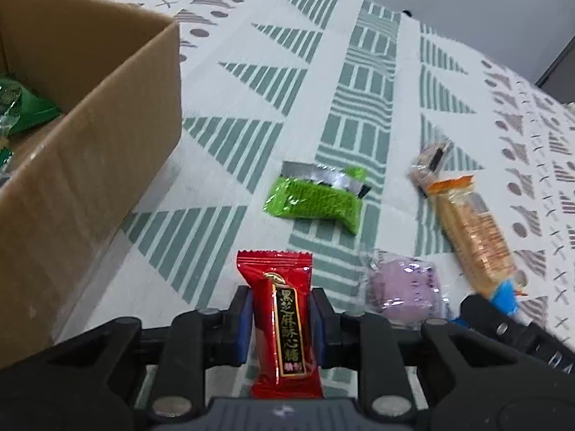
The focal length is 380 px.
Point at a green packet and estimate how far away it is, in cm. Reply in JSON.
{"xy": [293, 196], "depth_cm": 22.6}
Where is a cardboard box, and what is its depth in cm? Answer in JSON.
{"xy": [105, 60], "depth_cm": 17.4}
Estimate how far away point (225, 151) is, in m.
0.241
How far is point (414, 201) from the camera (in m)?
0.262
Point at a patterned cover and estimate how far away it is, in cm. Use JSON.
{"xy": [299, 69], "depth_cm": 31.7}
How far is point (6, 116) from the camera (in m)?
0.171
